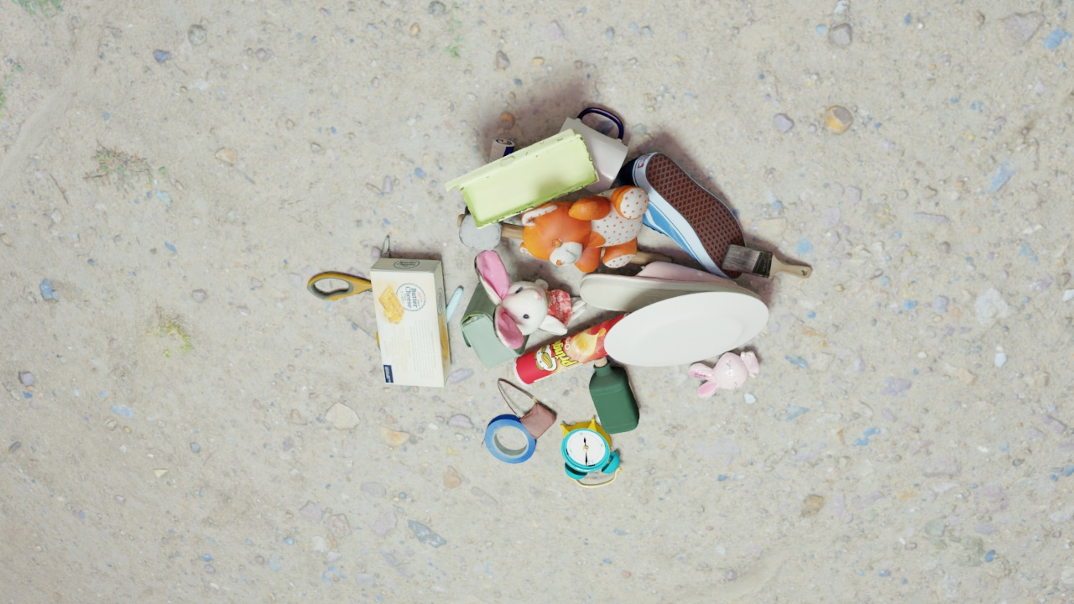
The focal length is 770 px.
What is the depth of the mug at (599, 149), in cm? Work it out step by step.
Edges: (581, 110), (613, 182)
True size parallel to the image plane ≈ 11.2 cm
Size in pixels = √((613 - 581)² + (182 - 110)²) = 79 px
Depth = focal length × true size / size in pixels = 770 × 11.2 / 79 = 109.2 cm
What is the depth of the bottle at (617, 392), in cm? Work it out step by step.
Edges: (600, 359), (625, 432)
True size parallel to the image plane ≈ 12.6 cm
Size in pixels = √((625 - 600)² + (432 - 359)²) = 77 px
Depth = focal length × true size / size in pixels = 770 × 12.6 / 77 = 126.0 cm
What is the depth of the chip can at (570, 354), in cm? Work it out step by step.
Edges: (514, 361), (624, 317)
True size parallel to the image plane ≈ 18.7 cm
Size in pixels = √((624 - 514)² + (361 - 317)²) = 118 px
Depth = focal length × true size / size in pixels = 770 × 18.7 / 118 = 122.0 cm
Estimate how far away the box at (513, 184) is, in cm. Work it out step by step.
Edges: (466, 205), (589, 152)
True size parallel to the image plane ≈ 18.0 cm
Size in pixels = √((589 - 466)² + (205 - 152)²) = 134 px
Depth = focal length × true size / size in pixels = 770 × 18.0 / 134 = 103.4 cm
